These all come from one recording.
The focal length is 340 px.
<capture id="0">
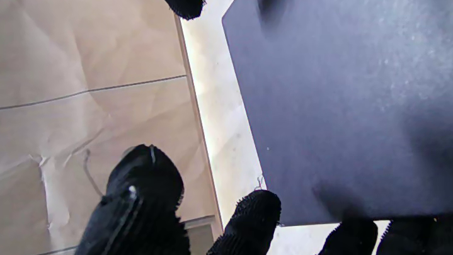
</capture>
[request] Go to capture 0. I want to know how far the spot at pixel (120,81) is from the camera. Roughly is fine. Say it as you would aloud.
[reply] Fifty-seven centimetres
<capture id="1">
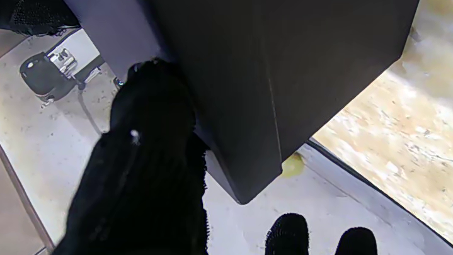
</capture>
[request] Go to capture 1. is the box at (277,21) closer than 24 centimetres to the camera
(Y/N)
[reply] Y
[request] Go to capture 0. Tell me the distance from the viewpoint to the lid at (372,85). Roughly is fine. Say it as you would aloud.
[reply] Thirteen centimetres
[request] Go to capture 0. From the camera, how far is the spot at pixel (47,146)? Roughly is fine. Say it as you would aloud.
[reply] Fifty-three centimetres
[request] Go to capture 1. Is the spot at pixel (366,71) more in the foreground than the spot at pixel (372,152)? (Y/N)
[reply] Y
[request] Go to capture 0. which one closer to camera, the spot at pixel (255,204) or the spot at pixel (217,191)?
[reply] The spot at pixel (255,204)
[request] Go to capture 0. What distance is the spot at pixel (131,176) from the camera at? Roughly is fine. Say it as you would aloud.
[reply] Nine centimetres
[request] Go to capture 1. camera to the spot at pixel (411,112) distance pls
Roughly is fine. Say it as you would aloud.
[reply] Twenty-six centimetres
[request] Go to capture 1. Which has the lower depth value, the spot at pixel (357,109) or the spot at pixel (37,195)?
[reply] The spot at pixel (357,109)
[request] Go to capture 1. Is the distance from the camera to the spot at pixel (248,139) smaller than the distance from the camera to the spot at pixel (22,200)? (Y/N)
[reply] Y
